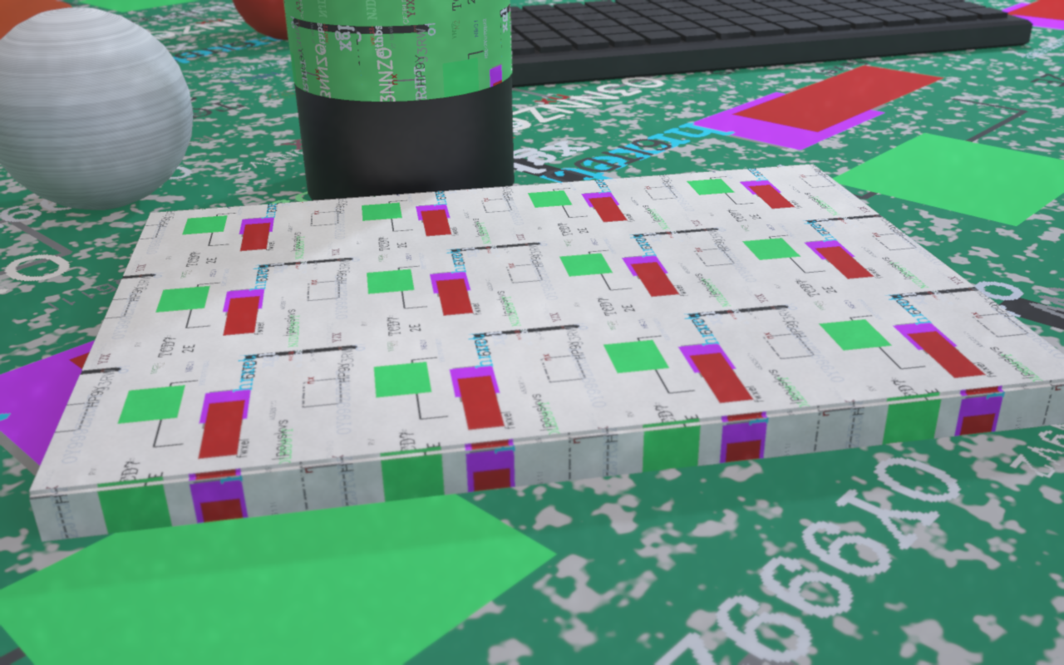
* **d(the keyboard at (740, 35), the book at (519, 347)) (centimetres):** 34.3
* **the ball at (91, 109) vs the book at (519, 347) farther:** ball
* **the keyboard at (740, 35) depth (centimetres):** 52.9
* **pixel (393, 394) camera depth (centimetres):** 22.5
* **pixel (167, 326) distance from viewpoint (centimetres):** 25.6
